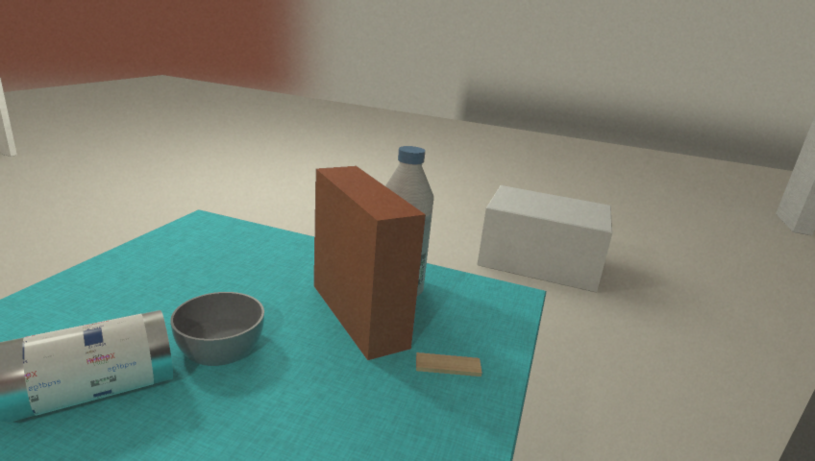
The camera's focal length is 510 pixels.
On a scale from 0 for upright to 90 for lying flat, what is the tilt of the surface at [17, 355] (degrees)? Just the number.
68

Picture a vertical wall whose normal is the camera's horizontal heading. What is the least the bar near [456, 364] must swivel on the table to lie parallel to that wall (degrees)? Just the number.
2

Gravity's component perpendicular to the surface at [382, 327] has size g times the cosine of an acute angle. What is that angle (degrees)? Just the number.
90

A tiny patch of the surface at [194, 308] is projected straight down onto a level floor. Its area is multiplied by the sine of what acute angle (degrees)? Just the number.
6

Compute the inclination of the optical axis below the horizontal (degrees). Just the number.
23

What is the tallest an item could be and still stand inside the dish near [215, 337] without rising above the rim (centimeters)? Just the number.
2.8

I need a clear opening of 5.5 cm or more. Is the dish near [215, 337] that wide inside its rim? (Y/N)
Y.

